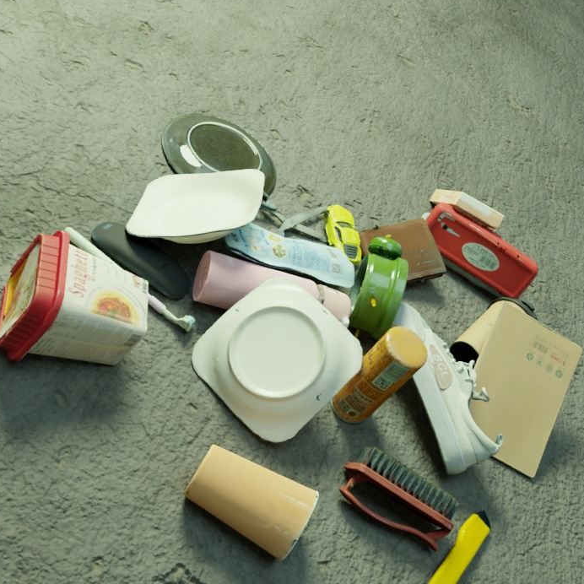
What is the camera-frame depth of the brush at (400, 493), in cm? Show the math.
Edges: (345, 465), (451, 532)
Physical size parallel to the image plane: about 14.8 cm
Size in the image = sqrt((451 - 345)^2 + (532 - 465)^2) = 125 px
Focal length: about 770 px
Distance from the camera = focal length * physical size / size in the image = 770 * 14.8 / 125 = 91.2 cm
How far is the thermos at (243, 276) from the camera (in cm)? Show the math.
Edges: (195, 273), (348, 319)
Physical size parallel to the image plane: about 20.2 cm
Size in the image = sqrt((348 - 195)^2 + (319 - 273)^2) = 160 px
Distance from the camera = focal length * physical size / size in the image = 770 * 20.2 / 160 = 97.2 cm
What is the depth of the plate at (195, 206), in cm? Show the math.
Edges: (132, 212), (261, 204)
Physical size parallel to the image plane: about 16.5 cm
Size in the image = sqrt((261 - 132)^2 + (212 - 204)^2) = 129 px
Distance from the camera = focal length * physical size / size in the image = 770 * 16.5 / 129 = 98.5 cm
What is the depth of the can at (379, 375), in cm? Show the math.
Edges: (418, 335), (337, 416)
Physical size parallel to the image plane: about 14.0 cm
Size in the image = sqrt((418 - 337)^2 + (416 - 335)^2) = 115 px
Distance from the camera = focal length * physical size / size in the image = 770 * 14.0 / 115 = 93.7 cm
